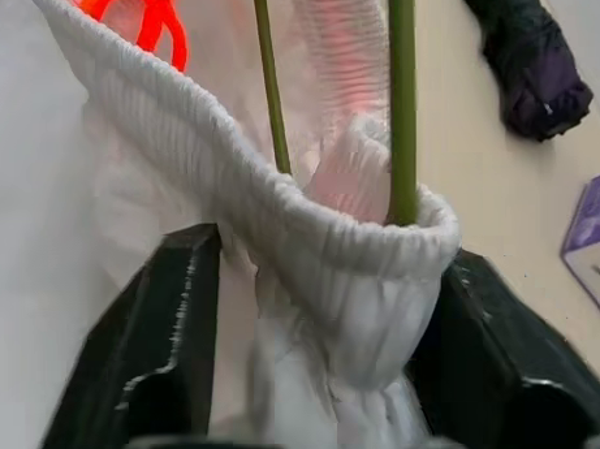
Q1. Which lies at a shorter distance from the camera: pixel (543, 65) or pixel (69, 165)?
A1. pixel (69, 165)

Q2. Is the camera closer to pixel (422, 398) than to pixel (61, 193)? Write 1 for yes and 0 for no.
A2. 1

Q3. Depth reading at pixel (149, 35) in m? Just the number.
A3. 0.133

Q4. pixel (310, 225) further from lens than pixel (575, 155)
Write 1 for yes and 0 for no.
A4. 0

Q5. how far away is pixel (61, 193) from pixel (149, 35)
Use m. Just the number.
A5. 0.097

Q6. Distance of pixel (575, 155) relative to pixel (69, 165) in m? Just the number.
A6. 0.492

